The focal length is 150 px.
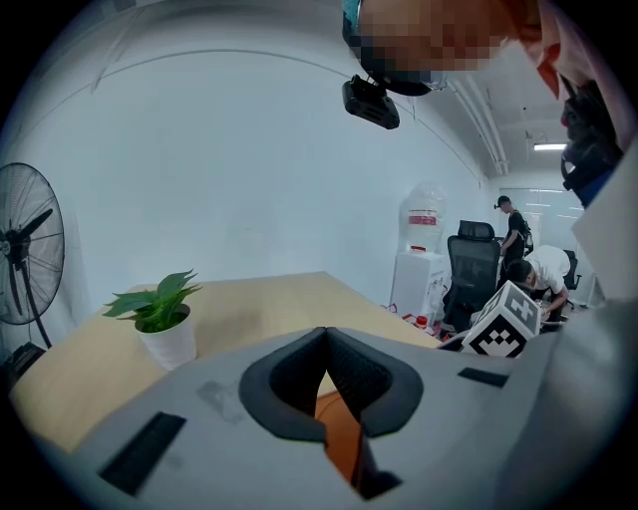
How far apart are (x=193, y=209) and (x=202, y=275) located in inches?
11.54

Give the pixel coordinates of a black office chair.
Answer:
(475, 272)

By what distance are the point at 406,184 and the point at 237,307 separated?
4.219ft

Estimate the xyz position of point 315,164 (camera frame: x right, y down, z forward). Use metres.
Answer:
(-0.038, -0.462, 0.704)

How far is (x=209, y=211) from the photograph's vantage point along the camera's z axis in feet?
1.786

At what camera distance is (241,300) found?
1.473 feet

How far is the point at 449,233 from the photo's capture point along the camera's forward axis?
57.73 inches

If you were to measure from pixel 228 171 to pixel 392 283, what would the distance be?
1.251 meters

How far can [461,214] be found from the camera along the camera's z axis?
62.83 inches

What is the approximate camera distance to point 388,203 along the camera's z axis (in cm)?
95.6

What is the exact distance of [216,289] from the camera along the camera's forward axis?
0.514m

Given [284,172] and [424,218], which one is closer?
[284,172]

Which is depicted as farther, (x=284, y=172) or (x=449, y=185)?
(x=449, y=185)

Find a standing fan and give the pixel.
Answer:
[20, 259]

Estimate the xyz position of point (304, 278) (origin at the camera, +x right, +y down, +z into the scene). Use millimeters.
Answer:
(-87, 113, 699)

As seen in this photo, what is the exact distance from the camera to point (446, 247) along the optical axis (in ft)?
4.815

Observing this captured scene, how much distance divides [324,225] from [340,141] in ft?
1.640

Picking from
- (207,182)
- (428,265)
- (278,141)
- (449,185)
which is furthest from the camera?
(449,185)

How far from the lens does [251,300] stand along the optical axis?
18.02 inches
